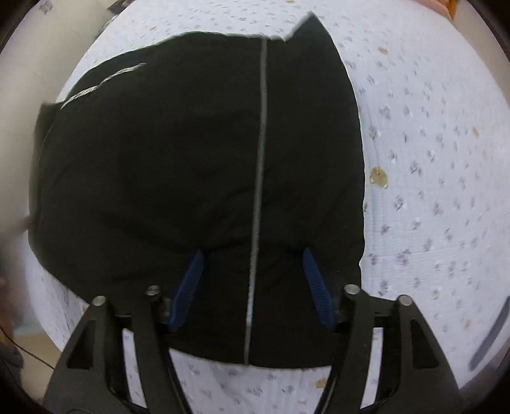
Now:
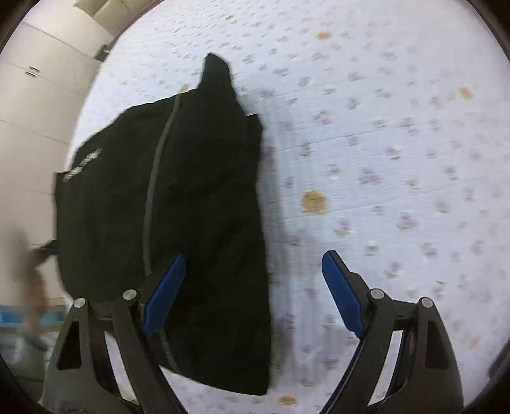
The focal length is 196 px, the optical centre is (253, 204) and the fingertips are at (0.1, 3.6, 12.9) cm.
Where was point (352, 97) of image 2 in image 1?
[405, 106]
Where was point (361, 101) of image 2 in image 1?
[411, 111]
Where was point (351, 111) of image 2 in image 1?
[404, 116]
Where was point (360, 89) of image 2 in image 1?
[411, 102]
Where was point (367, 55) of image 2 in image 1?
[415, 79]
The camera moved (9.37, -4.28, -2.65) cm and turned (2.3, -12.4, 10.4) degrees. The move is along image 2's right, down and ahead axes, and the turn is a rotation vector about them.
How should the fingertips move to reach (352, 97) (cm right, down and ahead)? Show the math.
Same point in image 1: (405, 106)
Lens distortion: too large to triangulate
Depth ≈ 15.1 cm
Right of the camera ≈ 9.5 cm
Down from the camera ≈ -10.4 cm
From the fingertips = (right, down, depth) − fingertips = (9.5, -10.4, 15.1) − (0.1, 3.6, 12.9) = (9.4, -14.0, 2.2) cm
Between the fingers? no
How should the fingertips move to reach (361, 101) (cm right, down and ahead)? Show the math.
Same point in image 1: (411, 111)
Lens distortion: too large to triangulate
Depth ≈ 14.7 cm
Right of the camera ≈ 10.3 cm
Down from the camera ≈ -9.9 cm
From the fingertips = (right, down, depth) − fingertips = (10.3, -9.9, 14.7) − (0.1, 3.6, 12.9) = (10.2, -13.5, 1.8) cm
Between the fingers? no
